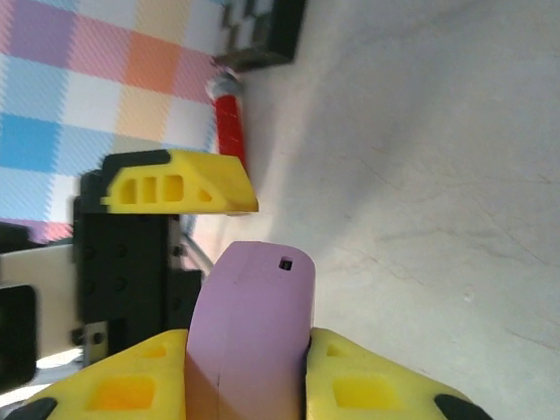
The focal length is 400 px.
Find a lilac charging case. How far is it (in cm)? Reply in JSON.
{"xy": [257, 325], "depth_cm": 7.9}
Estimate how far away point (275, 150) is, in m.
0.53
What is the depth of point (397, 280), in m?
0.34
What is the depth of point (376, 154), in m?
0.37
